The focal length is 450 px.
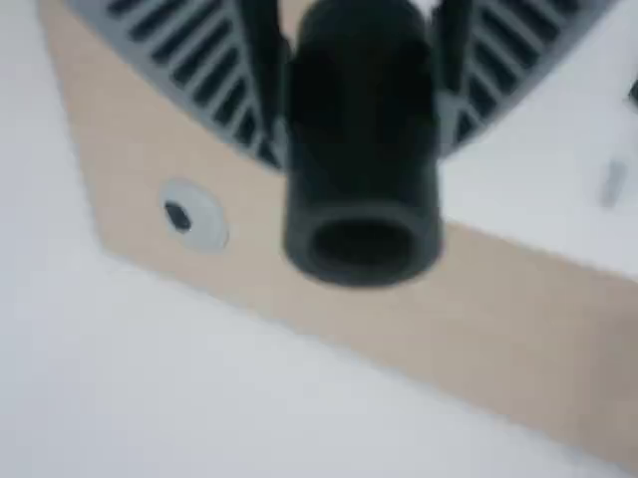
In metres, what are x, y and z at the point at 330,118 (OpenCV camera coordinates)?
(0.003, -0.020, 0.081)

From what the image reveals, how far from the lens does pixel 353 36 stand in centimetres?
8.7

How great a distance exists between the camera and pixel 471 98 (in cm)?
7.7

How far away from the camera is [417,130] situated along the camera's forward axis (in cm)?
8.2

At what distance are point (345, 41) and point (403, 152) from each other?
0.026m

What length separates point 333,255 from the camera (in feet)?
0.290

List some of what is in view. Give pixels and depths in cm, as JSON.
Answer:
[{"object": "black sleeve", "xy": [365, 198], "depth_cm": 7.4}]

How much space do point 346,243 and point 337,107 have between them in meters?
0.026

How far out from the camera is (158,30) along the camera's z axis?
0.065 metres

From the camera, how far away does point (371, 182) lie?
7.5cm

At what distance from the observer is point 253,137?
0.087 meters

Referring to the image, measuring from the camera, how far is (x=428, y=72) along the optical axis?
0.087 meters

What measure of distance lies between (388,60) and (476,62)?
0.75 inches

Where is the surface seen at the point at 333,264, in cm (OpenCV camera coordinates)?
(0.4, 0.6, 8.8)
